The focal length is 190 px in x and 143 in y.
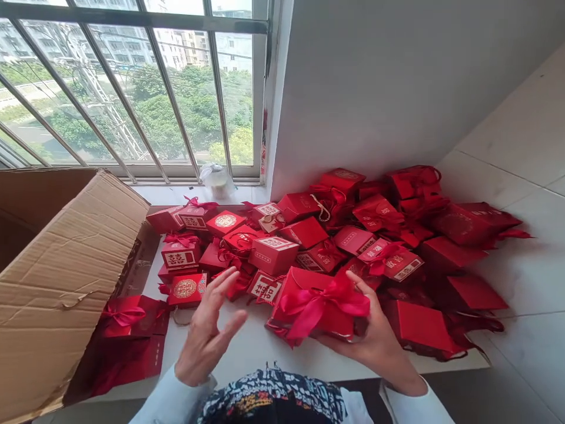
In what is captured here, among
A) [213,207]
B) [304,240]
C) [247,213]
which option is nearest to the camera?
[304,240]

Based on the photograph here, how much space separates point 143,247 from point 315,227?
57.3 cm

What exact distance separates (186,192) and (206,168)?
1.278ft

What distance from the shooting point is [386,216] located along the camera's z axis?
19.54 inches

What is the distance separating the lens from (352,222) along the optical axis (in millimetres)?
598

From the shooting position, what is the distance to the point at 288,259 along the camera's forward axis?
0.509 meters

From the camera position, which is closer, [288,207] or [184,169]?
[288,207]

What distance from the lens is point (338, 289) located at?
0.249 metres

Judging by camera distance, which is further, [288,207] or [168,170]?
[168,170]

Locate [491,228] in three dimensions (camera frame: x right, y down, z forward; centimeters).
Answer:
(45.7, 4.9, 45.2)

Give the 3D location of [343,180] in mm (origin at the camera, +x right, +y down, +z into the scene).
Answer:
(165, -114, 533)

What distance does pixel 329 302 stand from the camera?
0.231 m

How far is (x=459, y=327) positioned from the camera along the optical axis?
0.497 meters

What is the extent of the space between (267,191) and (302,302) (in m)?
0.614

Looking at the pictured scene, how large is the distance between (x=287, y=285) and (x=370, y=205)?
376 millimetres

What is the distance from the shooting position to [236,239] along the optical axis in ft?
1.737

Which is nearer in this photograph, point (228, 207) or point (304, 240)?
point (304, 240)

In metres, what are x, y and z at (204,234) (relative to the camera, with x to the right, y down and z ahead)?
(-0.288, 0.110, 0.665)

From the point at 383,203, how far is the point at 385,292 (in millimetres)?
343

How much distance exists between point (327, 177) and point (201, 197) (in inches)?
24.34

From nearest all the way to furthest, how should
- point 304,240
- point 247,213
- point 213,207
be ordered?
point 304,240 < point 213,207 < point 247,213

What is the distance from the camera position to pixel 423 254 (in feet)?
1.700

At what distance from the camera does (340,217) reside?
58.5 cm
